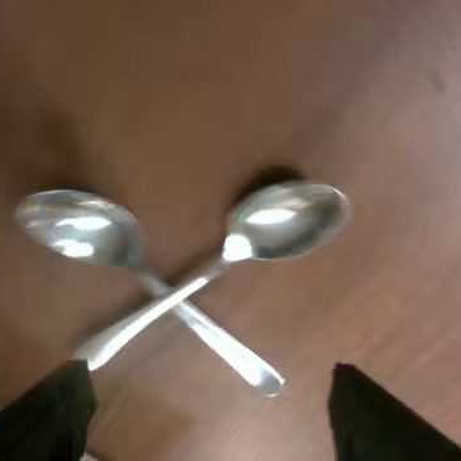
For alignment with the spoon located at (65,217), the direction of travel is left.
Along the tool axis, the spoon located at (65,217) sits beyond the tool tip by 137 millimetres.
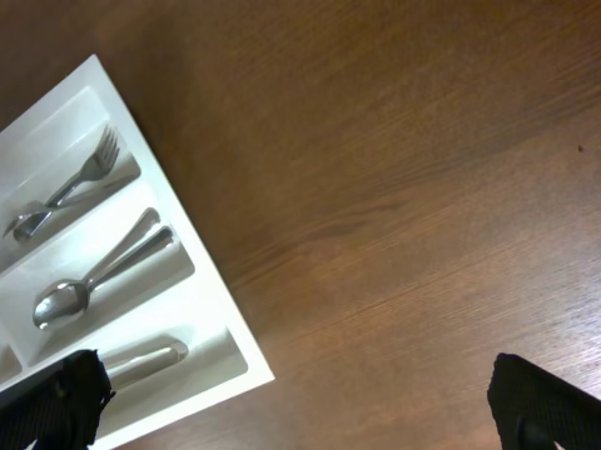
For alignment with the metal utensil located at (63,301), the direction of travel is left.
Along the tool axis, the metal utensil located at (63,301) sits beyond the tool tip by 293 millimetres.
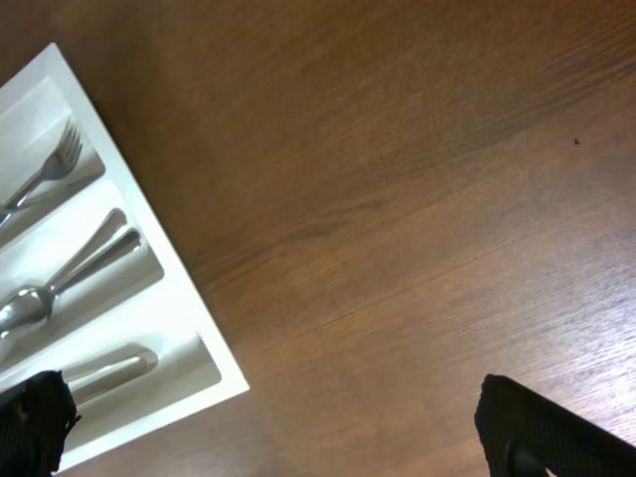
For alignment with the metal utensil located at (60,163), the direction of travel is left.
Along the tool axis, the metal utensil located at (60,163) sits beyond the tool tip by 339 millimetres.
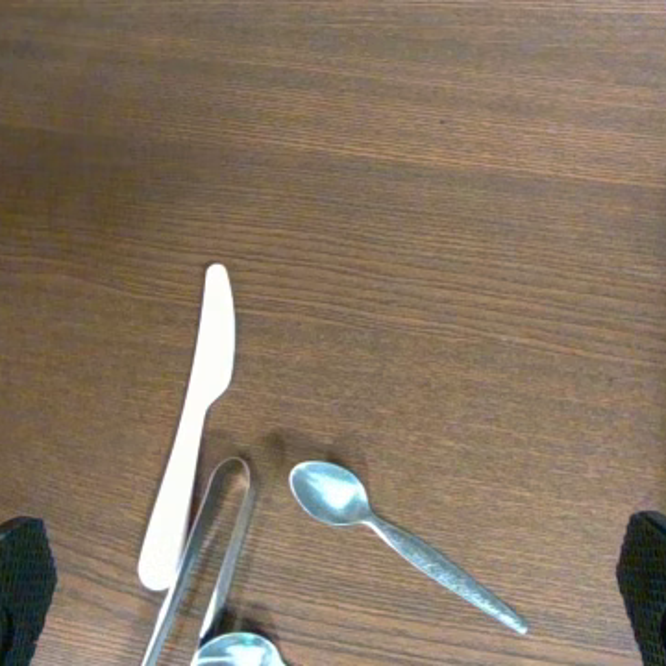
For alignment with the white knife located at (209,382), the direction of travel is left.
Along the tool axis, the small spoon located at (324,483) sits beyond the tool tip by 171 millimetres.
